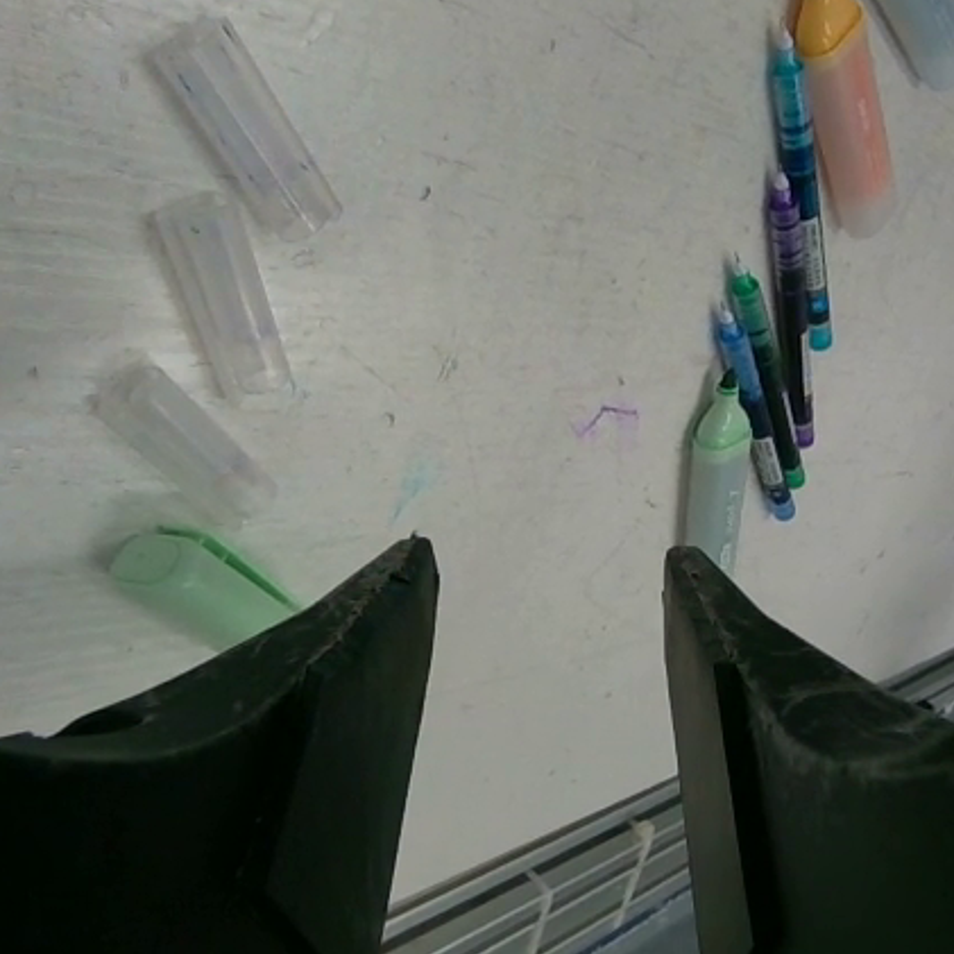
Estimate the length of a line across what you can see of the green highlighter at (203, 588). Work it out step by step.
True size: about 1.9 cm
Opposite edges: (181, 624), (230, 546)
Size in pixels = sqrt((230 - 181)^2 + (624 - 546)^2) = 92 px
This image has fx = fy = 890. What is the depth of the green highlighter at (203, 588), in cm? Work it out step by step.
Distance from the camera = focal length * true size / size in pixels = 890 * 1.9 / 92 = 18.4 cm
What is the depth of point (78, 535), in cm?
18.2
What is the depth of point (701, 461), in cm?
30.8
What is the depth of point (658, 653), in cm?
36.5
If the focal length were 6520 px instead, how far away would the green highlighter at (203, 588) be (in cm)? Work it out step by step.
Distance from the camera = focal length * true size / size in pixels = 6520 * 1.9 / 92 = 134.7 cm
